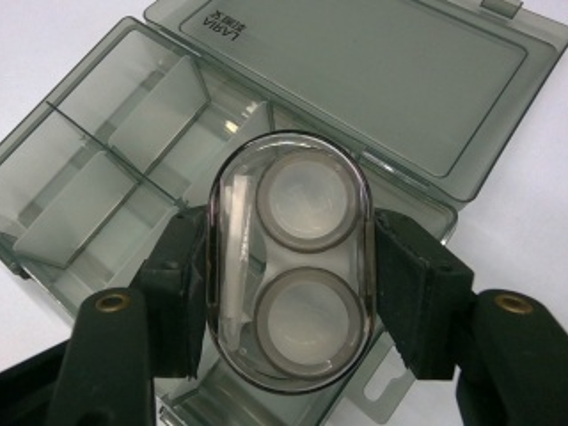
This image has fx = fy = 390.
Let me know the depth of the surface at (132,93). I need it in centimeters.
22.6 cm
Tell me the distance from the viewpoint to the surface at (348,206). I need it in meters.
0.086 m
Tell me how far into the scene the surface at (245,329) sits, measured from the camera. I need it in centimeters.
8.2 cm
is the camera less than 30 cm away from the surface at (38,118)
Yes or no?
Yes
